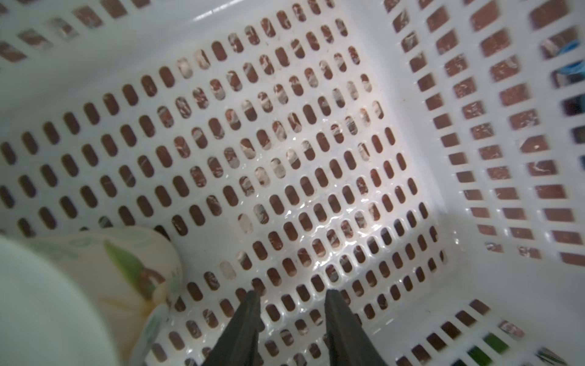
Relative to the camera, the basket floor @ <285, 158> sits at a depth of 4.4 inches.
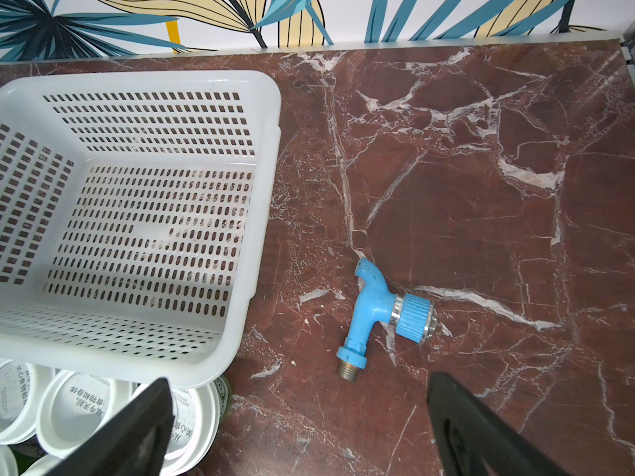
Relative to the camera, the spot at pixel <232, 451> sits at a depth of 10.0 inches.
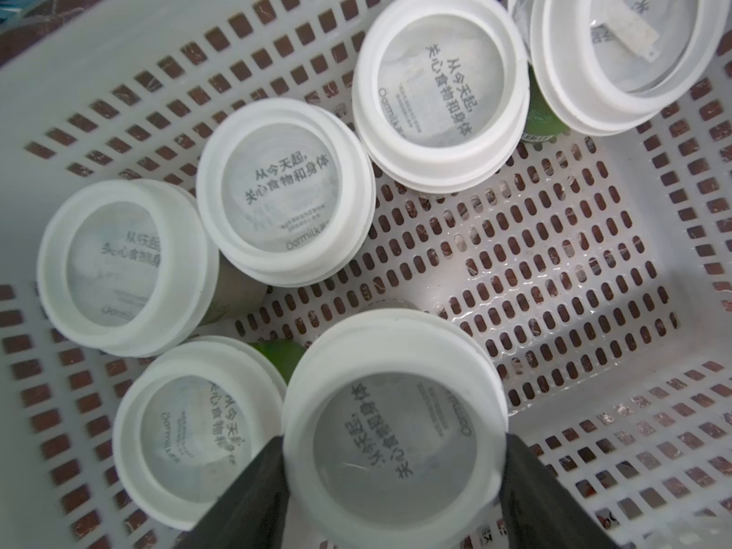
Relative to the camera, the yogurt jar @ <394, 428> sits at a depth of 3.7 inches.
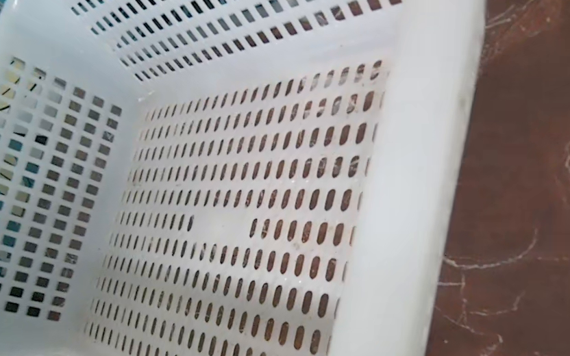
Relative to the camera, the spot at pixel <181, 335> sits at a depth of 10.3 inches.
